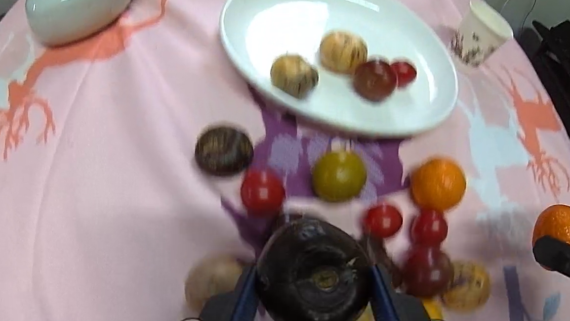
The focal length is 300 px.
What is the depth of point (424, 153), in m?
0.277
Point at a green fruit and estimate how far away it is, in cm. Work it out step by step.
Position in the image: (339, 175)
Edge pixels: (311, 175), (367, 175)
Size in the image = 367 - 311 = 56 px
Real size ≈ 3.9 cm
Distance from the camera = focal length × real size / size in the image = 300 × 3.9 / 56 = 20.9 cm
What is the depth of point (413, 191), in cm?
24.2
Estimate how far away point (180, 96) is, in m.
0.232
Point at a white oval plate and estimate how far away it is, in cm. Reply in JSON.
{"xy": [264, 2], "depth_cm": 28.9}
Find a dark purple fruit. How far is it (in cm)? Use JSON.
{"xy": [313, 282], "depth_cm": 10.4}
